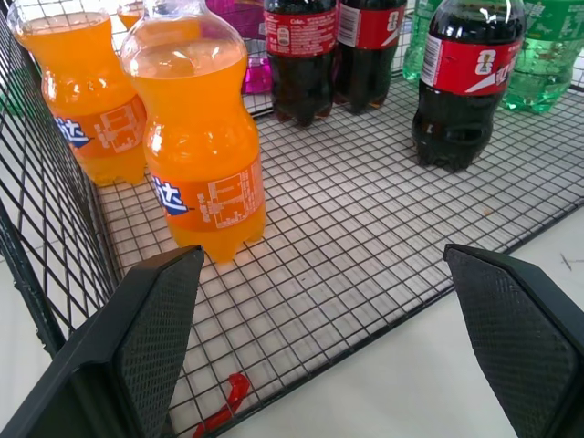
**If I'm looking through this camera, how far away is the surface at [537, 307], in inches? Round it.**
3

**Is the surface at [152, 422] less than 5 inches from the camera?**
Yes.

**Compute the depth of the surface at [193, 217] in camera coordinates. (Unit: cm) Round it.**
20

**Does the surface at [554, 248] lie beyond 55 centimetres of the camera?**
No.

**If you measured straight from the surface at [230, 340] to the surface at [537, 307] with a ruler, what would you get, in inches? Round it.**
6

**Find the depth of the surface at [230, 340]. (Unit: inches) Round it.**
7

